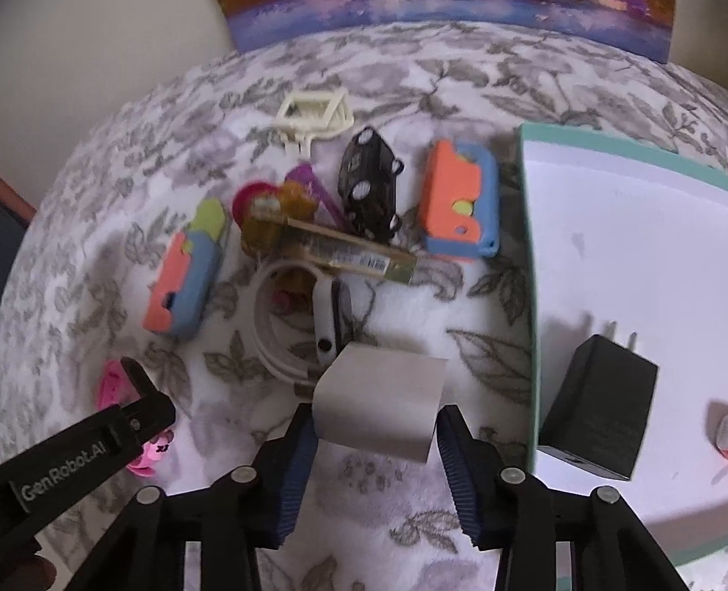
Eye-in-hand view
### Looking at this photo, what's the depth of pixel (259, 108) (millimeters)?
approx. 251 mm

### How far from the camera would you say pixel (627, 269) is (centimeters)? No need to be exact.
approx. 14 cm

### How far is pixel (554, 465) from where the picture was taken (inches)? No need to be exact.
approx. 5 in

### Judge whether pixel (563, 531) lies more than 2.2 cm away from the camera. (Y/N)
Y

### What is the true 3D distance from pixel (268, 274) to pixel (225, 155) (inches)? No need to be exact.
approx. 7 in

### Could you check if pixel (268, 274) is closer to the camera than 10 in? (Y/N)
Y

